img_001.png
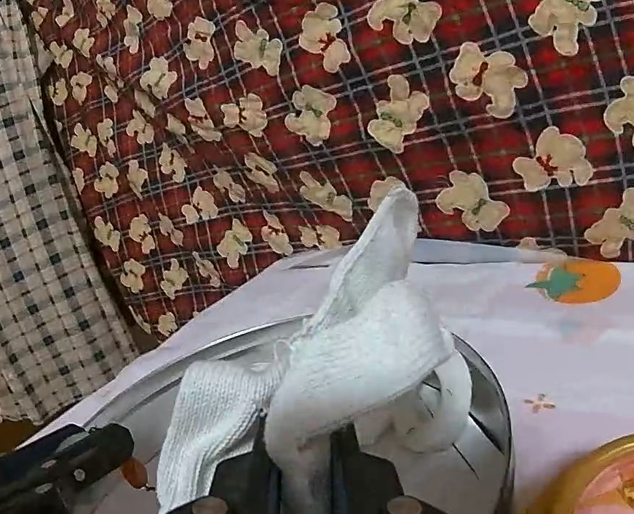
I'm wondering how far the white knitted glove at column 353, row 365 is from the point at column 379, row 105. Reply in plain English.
My estimate is 38.4 cm.
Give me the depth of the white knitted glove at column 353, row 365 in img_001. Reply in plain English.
It's roughly 11.4 cm from the lens.
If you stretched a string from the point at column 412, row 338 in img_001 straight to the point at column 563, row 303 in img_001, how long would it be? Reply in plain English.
About 30.8 cm, straight-line.
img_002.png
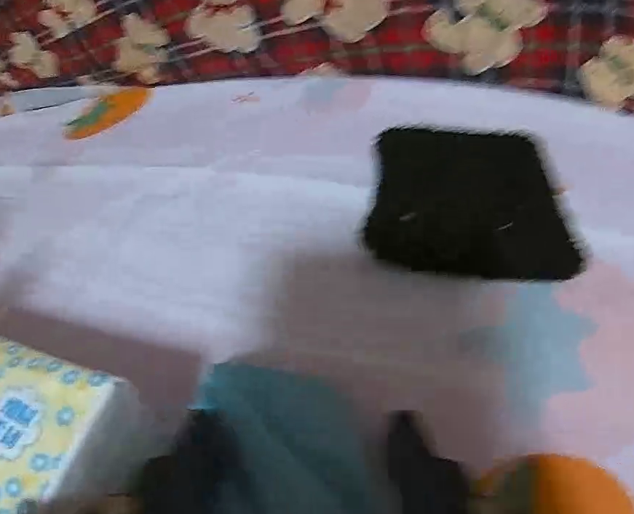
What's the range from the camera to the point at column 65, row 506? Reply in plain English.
That's 7.6 cm.
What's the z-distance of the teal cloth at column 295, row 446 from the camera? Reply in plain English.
Looks like 10.8 cm.
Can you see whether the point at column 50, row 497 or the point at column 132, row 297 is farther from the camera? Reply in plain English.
The farther one is the point at column 132, row 297.
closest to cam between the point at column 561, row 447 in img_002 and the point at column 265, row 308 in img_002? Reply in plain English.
The point at column 561, row 447 in img_002 is closer.
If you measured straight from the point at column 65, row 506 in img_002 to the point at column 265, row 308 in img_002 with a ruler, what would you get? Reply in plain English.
Around 10.8 cm, point to point.
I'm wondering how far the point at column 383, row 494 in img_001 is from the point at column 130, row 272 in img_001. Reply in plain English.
Straight line: 91.8 cm.
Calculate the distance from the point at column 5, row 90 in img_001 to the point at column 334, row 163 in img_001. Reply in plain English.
I'd say 79.5 cm.
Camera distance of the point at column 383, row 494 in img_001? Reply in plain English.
Approximately 7.8 cm.
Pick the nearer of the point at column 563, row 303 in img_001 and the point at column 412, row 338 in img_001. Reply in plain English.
I'd say the point at column 412, row 338 in img_001.
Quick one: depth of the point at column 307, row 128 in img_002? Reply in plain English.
27.0 cm.
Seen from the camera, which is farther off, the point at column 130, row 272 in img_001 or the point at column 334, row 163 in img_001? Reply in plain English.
That would be the point at column 130, row 272 in img_001.
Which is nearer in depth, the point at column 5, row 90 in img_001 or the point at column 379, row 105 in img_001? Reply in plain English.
Pretty sure it's the point at column 379, row 105 in img_001.
